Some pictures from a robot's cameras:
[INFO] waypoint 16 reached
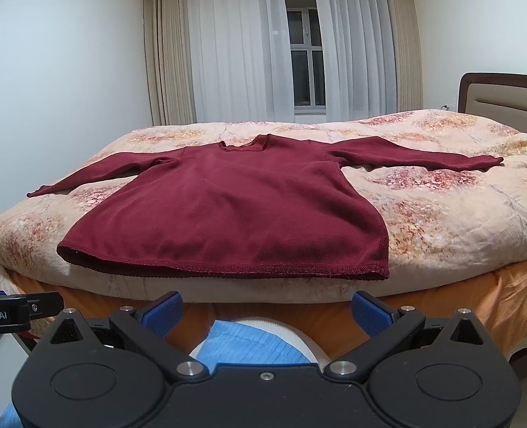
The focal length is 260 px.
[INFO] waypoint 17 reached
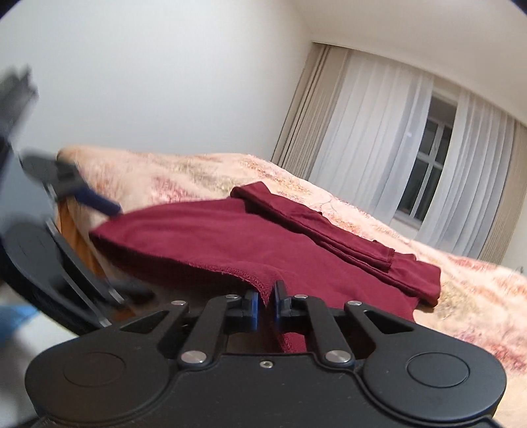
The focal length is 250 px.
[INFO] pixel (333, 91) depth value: 264.7 cm
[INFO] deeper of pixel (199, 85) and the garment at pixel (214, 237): Pixel (199, 85)
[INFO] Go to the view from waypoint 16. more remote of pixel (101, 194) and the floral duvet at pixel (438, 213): Pixel (101, 194)
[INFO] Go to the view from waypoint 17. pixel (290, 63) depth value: 241.3 cm
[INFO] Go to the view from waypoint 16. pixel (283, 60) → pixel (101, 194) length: 279.5 cm
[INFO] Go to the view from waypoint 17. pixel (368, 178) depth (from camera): 265.0 cm
